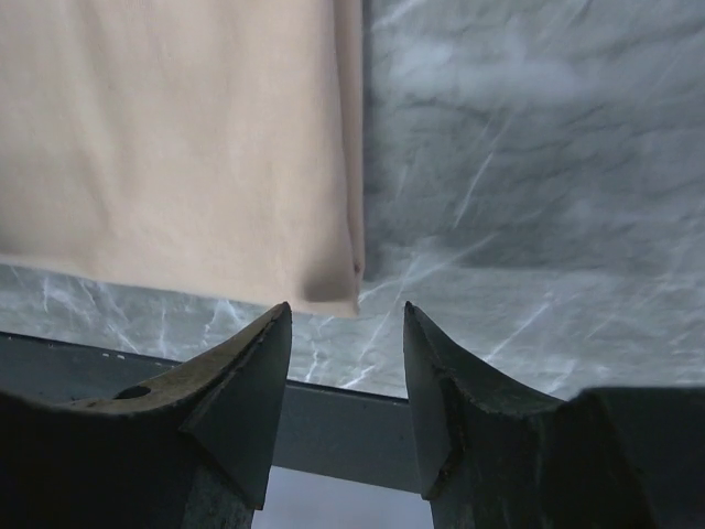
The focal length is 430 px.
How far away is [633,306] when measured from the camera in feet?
0.528

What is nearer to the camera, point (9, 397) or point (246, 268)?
point (9, 397)

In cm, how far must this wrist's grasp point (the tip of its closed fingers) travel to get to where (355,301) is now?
3.3

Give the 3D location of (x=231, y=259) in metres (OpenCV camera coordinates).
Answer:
(-0.055, -0.001, 0.185)

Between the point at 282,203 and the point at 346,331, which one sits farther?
the point at 346,331

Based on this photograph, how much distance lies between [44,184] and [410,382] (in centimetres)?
17.3

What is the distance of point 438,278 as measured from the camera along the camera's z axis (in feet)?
0.563

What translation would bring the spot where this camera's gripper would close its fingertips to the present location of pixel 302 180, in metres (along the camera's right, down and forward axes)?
(-0.015, -0.047, 0.003)

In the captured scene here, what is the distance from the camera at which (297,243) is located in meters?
0.169

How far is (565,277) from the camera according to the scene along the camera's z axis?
158mm

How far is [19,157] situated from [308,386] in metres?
0.175

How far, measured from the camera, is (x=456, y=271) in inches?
6.59

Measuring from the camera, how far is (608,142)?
0.403 feet

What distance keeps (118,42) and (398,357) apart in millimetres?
168

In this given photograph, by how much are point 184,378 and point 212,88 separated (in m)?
0.095

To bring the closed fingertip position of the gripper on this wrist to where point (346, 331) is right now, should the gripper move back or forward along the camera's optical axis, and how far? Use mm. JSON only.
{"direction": "forward", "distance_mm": 57}

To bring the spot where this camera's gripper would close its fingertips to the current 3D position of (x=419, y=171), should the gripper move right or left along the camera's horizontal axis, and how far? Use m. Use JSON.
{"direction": "right", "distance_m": 0.024}

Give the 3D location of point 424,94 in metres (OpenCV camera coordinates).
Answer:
(0.018, -0.048, 0.125)

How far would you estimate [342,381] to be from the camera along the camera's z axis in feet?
0.779

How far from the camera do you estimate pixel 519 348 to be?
0.190 m

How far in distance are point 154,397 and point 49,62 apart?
0.133 m

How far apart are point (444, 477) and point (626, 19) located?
11.1cm

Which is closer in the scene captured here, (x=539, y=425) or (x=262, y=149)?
(x=539, y=425)

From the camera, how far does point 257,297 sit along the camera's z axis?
0.190 meters

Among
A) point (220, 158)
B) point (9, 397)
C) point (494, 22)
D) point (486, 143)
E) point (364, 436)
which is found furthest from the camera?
point (364, 436)

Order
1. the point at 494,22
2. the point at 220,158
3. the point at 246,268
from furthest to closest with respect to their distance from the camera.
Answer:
the point at 246,268, the point at 220,158, the point at 494,22

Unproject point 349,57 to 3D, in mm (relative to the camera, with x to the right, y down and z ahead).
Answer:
(-3, -58, 122)
